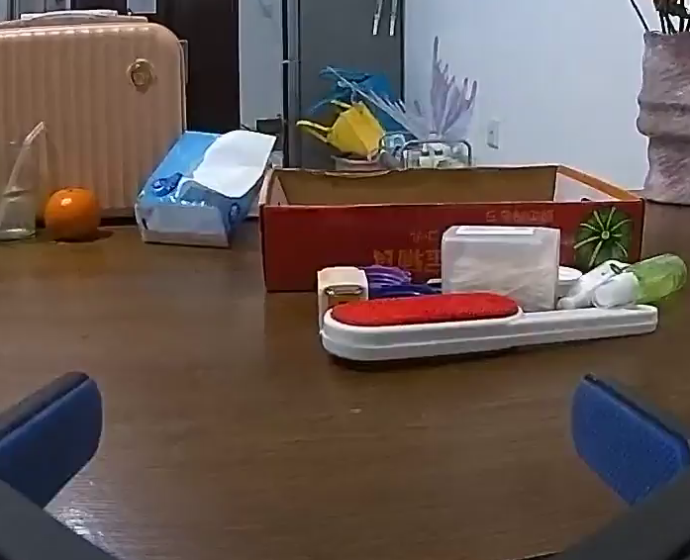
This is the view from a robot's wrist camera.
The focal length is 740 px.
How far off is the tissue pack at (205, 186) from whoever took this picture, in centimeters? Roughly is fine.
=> Somewhere near 71 centimeters.
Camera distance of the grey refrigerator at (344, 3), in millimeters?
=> Maybe 3298 millimeters.
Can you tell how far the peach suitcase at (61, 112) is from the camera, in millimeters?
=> Somewhere near 796 millimeters.
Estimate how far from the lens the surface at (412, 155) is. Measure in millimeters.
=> I'd estimate 2433 millimeters.
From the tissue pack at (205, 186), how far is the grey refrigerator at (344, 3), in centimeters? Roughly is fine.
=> They're about 286 centimeters apart.
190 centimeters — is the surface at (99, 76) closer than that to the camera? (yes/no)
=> yes
